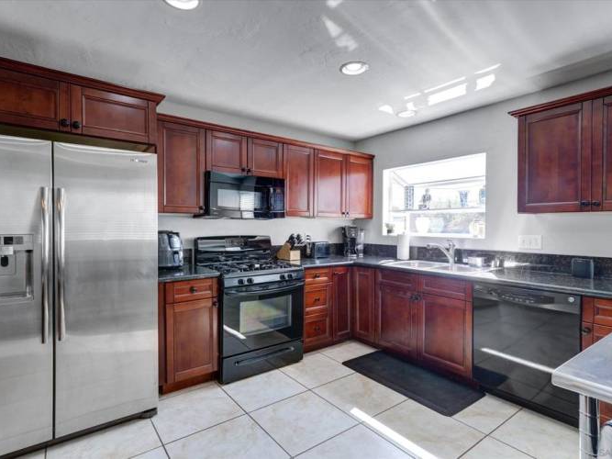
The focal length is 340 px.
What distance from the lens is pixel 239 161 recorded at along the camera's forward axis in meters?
3.31

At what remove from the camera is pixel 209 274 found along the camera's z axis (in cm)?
274

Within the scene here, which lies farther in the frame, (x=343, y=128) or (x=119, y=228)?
(x=343, y=128)

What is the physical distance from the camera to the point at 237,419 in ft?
7.56

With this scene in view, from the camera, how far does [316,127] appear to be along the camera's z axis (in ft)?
13.1

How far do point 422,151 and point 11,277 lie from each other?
372 cm

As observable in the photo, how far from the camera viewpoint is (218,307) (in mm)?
2802

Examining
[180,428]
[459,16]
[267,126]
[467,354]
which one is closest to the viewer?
[459,16]

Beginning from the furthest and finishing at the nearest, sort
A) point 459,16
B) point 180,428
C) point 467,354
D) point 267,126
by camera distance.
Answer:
point 267,126
point 467,354
point 180,428
point 459,16

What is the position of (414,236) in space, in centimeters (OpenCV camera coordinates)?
(123, 8, 388)

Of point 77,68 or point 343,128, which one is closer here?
point 77,68

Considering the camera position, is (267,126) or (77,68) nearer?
(77,68)

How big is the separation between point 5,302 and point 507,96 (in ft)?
13.0

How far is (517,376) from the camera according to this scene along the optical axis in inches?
95.3

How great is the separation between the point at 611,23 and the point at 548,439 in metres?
2.45

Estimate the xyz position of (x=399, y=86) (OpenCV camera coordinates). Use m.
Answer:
(0.76, -1.16, 2.78)

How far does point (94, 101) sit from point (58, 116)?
9.2 inches

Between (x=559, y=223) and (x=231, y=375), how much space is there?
2970 mm

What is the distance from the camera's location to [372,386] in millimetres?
2766

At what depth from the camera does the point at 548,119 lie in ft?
8.40

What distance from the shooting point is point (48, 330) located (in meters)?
1.99

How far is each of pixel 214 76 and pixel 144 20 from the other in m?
0.76

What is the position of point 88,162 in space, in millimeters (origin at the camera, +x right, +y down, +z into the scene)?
(-1342, -411, 2102)
